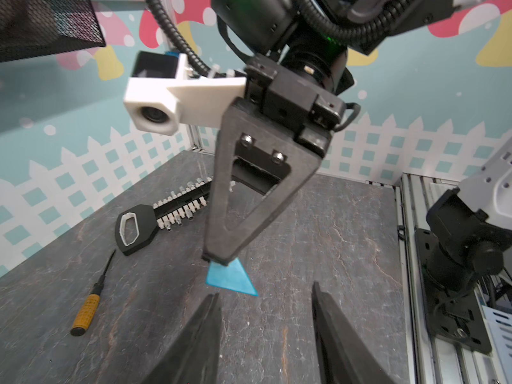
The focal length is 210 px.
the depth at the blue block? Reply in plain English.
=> The blue block sits about 11.8 cm away.
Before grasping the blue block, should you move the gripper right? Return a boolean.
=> false
